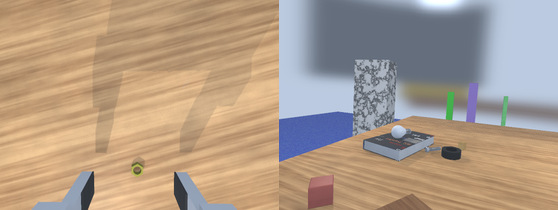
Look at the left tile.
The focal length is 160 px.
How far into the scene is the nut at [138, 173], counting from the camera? 18.6 centimetres
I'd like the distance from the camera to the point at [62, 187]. 18.6 centimetres
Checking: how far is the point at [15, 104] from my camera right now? 18.1 centimetres
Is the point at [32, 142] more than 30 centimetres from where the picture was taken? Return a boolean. false
